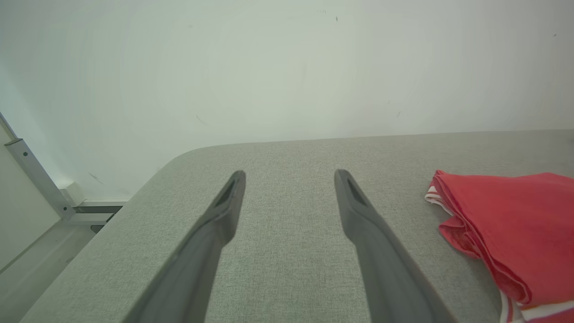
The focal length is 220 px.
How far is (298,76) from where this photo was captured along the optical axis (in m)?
0.583

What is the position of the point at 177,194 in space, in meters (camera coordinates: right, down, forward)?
(-0.183, 0.039, 0.363)

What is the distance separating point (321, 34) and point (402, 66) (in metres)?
0.227

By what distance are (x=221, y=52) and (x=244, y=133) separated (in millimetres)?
226

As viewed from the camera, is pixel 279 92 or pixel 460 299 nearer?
pixel 460 299

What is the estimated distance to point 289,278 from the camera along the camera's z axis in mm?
219

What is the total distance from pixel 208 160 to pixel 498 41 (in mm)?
769

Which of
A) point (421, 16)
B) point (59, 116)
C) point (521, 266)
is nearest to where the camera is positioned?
point (521, 266)

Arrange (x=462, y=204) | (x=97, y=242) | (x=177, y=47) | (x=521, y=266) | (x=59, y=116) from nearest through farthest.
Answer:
1. (x=521, y=266)
2. (x=462, y=204)
3. (x=97, y=242)
4. (x=177, y=47)
5. (x=59, y=116)

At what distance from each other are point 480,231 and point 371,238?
206 mm

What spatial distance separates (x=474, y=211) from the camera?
0.723 ft

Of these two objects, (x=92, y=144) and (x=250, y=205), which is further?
(x=92, y=144)

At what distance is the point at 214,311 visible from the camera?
0.196 m

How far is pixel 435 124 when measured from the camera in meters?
0.627

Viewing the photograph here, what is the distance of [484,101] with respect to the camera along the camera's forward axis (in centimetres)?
58.7

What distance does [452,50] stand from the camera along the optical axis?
0.533m

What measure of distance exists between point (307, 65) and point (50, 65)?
0.760 meters

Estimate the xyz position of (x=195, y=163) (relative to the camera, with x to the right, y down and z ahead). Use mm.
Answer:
(-195, -18, 465)

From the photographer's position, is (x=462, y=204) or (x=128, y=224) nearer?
(x=462, y=204)

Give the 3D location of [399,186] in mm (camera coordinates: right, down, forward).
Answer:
(160, 21, 308)

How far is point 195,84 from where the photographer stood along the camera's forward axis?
23.91 inches

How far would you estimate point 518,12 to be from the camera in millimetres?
483

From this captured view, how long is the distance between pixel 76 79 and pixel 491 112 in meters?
1.221
